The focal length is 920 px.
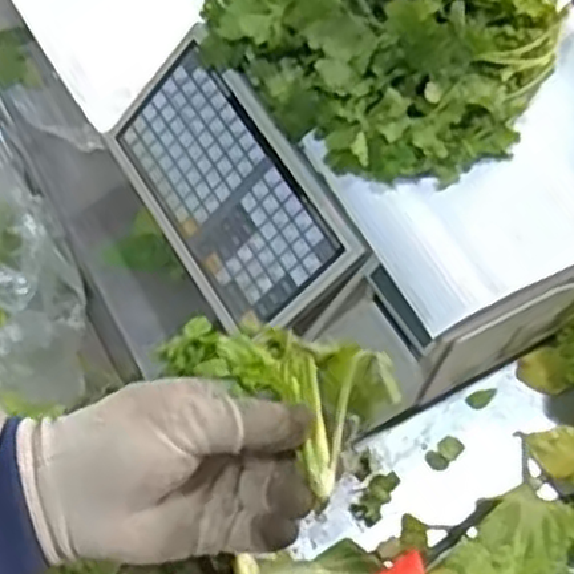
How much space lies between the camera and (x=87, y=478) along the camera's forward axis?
39.4 centimetres

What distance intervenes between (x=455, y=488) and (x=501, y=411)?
0.09m

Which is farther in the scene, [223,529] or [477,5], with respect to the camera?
[477,5]

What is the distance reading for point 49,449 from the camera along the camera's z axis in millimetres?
401

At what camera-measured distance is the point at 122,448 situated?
0.40 metres

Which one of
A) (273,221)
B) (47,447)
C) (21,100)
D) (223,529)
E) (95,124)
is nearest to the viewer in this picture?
(47,447)

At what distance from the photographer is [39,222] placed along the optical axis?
2.860ft

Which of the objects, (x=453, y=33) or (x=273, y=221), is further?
(x=273, y=221)

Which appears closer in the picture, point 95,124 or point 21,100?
point 95,124

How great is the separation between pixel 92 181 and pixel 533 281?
45.3cm

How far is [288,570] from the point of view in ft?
2.45

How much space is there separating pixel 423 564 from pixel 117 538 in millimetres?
412

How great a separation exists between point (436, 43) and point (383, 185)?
106 millimetres

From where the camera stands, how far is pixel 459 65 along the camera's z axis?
2.348 feet

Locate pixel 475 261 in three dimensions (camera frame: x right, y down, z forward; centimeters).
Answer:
(13.7, -1.8, 70.6)

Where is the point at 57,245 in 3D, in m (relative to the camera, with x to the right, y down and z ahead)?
(-0.223, -0.041, 0.884)

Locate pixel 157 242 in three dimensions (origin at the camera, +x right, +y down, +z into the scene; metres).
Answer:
(-0.124, -0.042, 0.883)

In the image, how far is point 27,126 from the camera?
0.91 m

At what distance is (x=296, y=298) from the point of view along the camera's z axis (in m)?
0.75

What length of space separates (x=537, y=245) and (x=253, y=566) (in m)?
0.34

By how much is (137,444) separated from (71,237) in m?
0.52

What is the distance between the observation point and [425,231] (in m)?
0.72

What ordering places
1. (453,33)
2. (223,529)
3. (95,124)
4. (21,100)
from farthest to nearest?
(21,100) > (95,124) > (453,33) > (223,529)
